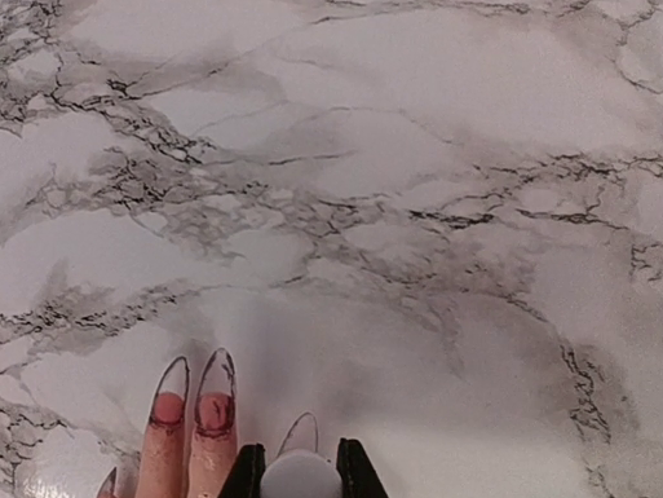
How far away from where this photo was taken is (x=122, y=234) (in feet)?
0.544

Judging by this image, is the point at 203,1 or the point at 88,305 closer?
the point at 88,305

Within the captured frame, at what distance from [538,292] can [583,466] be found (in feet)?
0.222

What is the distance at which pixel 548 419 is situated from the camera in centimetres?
13.8

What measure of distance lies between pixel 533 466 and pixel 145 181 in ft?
0.603

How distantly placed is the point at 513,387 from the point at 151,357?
0.131 m

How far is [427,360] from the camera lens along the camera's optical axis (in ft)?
0.481

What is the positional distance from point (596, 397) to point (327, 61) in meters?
0.166

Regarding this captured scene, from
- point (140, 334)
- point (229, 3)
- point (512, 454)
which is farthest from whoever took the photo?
point (229, 3)

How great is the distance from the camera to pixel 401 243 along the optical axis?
15.5cm

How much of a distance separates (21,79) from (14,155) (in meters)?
0.049

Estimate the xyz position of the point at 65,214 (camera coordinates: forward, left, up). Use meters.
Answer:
(0.171, 0.116, 0.015)

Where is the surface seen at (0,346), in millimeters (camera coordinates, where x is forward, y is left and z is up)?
(162, 150, -46)

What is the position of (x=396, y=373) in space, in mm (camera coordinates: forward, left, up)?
(147, -22, -42)

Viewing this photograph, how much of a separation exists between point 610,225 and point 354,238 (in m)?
0.099

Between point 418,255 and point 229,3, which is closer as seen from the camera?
point 418,255

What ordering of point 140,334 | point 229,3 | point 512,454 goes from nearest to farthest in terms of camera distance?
point 512,454, point 140,334, point 229,3

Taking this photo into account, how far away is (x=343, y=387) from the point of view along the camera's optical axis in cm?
14.7

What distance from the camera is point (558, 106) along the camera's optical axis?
0.159 metres

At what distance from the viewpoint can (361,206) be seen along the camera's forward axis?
159 millimetres

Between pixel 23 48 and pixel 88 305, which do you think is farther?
pixel 23 48

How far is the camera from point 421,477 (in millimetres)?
139

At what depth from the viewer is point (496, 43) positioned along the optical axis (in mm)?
167
